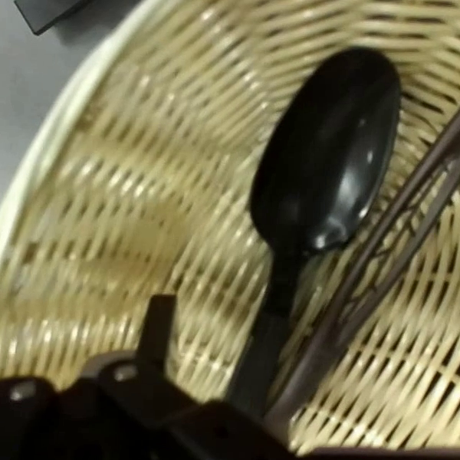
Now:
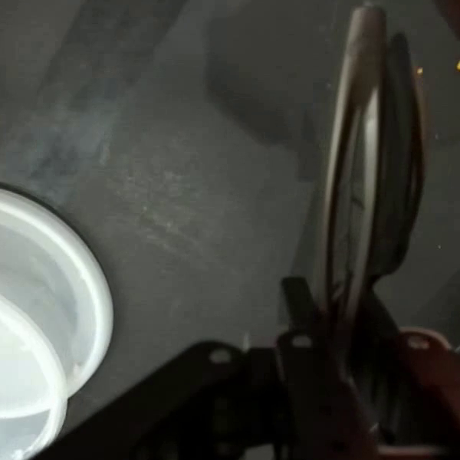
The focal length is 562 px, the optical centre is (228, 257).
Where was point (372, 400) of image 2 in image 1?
on the gripper
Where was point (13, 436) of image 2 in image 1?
out of view
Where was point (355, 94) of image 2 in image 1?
moved
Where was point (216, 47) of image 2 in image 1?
out of view
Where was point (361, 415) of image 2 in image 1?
on the gripper
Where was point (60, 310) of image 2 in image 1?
out of view
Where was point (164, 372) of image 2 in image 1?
on the gripper
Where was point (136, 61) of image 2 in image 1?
out of view
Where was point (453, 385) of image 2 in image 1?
on the gripper
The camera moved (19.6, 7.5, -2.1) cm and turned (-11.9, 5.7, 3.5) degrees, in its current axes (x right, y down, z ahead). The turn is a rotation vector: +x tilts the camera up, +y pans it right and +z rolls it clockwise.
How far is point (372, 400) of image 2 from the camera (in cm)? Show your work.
In image 1: it moves with the camera, so can't triangulate
Estimated depth ≈ 13.8 cm
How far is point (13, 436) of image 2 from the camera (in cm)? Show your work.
In image 1: out of view, so can't triangulate
Estimated depth ≈ 28.6 cm
